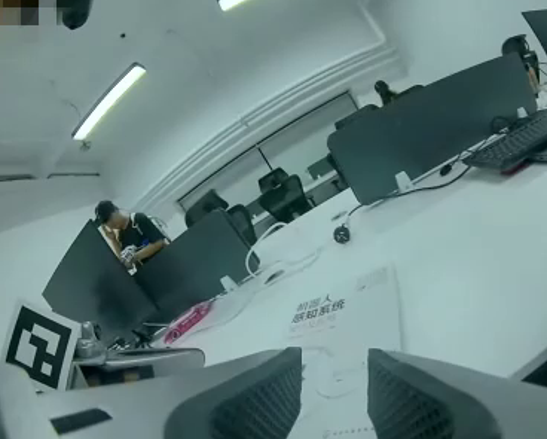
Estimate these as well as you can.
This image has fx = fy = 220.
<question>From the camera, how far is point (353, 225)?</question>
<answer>about 61.1 cm</answer>
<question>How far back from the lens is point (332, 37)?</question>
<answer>about 275.5 cm</answer>
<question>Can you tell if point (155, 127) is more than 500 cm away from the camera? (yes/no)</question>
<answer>no</answer>
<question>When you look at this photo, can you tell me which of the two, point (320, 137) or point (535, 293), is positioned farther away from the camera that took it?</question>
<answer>point (320, 137)</answer>
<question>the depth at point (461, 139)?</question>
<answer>about 52.2 cm</answer>
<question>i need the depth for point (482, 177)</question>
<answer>about 36.0 cm</answer>
